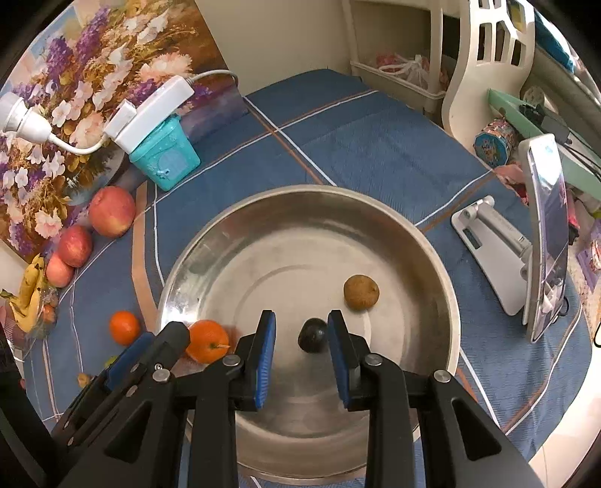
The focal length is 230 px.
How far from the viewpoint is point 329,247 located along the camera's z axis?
0.20 meters

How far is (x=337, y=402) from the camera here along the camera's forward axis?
0.486ft

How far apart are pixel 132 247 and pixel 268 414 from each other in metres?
0.26

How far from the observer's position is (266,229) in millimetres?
208

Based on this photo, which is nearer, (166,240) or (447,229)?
(447,229)

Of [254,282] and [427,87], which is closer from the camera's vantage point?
[254,282]

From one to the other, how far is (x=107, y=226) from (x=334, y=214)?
12.10 inches

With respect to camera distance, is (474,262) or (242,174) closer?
(474,262)

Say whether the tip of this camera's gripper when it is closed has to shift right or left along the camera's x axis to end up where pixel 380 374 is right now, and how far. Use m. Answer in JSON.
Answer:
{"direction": "right", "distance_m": 0.026}

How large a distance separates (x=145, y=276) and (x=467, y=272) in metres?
0.33

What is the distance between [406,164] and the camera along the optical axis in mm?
219

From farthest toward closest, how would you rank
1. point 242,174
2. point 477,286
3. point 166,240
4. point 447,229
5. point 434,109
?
point 434,109
point 242,174
point 166,240
point 447,229
point 477,286

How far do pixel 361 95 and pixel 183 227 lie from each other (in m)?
0.33

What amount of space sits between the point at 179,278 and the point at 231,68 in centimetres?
39.2

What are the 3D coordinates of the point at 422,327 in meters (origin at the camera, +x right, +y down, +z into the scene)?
(0.091, 0.051, 0.147)

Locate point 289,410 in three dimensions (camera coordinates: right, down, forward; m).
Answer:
(-0.008, 0.120, 0.152)

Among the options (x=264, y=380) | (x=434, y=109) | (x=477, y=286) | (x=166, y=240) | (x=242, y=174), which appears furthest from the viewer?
(x=434, y=109)

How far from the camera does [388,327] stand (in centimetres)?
16.2

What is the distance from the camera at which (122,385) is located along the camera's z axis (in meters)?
0.07

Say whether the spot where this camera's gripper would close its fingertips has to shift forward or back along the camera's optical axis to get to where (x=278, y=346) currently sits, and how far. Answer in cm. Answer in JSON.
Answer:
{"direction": "forward", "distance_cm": 4.7}

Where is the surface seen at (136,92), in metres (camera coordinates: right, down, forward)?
(-0.241, -0.244, 0.208)

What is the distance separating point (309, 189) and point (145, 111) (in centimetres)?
22.7

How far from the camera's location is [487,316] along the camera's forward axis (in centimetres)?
14.4

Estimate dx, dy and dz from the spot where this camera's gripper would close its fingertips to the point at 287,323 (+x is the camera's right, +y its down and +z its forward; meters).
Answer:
(-0.011, 0.017, 0.053)

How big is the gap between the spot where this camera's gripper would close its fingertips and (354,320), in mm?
61

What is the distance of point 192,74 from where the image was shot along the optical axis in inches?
8.96

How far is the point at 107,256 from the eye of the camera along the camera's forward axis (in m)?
0.27
